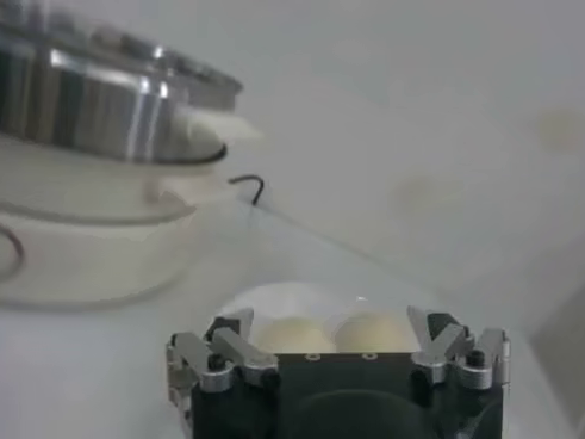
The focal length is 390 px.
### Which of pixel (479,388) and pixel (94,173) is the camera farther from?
pixel (94,173)

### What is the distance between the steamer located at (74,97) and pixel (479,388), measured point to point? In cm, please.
28.6

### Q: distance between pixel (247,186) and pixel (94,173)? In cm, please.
44.1

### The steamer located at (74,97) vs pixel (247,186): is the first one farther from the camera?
No.

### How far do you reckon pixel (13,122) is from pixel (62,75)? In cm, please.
4.4

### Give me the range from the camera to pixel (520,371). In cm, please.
58.4

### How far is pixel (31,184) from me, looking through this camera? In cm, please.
29.2

